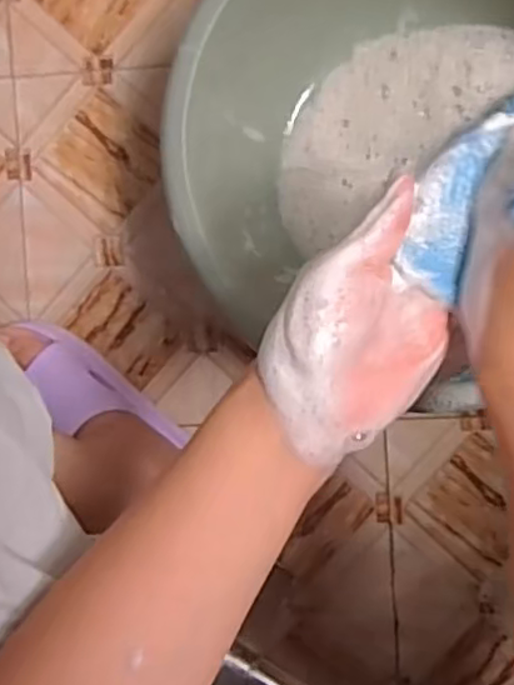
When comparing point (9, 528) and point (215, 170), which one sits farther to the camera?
point (215, 170)

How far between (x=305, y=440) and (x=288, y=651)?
387 millimetres

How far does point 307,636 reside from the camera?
632mm

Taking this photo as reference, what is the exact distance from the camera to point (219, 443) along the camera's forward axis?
324 millimetres

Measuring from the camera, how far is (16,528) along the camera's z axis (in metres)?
0.339

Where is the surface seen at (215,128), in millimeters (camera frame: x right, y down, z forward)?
(-28, -151, 522)

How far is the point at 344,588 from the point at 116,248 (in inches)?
13.41

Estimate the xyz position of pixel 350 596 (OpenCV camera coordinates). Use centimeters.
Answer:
(7.8, 21.0, 61.4)

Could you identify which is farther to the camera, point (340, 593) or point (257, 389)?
point (340, 593)

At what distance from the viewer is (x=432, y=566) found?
1.976ft

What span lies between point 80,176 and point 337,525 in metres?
0.362

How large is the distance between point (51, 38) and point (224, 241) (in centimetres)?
26.3

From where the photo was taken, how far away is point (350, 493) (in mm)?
612

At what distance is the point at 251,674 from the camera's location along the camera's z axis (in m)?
0.485

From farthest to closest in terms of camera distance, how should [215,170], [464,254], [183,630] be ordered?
[215,170]
[464,254]
[183,630]

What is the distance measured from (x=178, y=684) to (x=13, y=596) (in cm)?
8.1

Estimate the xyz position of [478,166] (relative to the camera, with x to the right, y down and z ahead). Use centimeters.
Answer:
(10.4, -8.2, 33.7)

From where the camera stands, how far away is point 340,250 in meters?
0.319

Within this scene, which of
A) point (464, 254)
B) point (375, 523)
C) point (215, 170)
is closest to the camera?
point (464, 254)

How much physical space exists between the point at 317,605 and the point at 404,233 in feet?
1.304

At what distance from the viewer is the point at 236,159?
0.555 metres

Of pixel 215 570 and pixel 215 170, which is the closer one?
pixel 215 570

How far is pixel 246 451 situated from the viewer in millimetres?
325
